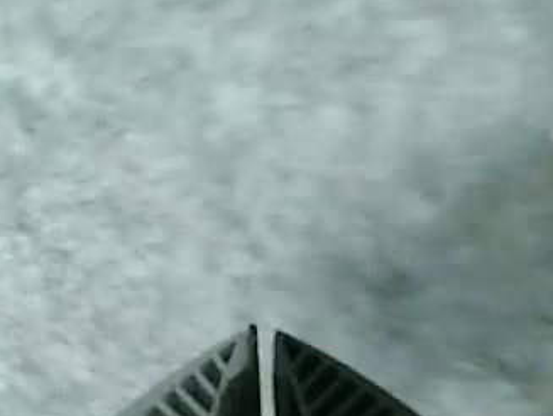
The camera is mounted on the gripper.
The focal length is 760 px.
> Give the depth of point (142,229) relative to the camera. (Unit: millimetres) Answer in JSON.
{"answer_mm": 142}
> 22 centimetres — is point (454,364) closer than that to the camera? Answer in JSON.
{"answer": true}
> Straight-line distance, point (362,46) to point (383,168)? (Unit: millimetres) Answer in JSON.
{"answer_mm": 21}
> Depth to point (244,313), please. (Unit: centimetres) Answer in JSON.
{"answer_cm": 14.4}
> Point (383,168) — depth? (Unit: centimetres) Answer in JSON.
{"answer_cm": 13.6}
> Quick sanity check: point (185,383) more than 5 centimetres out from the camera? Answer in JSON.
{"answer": true}
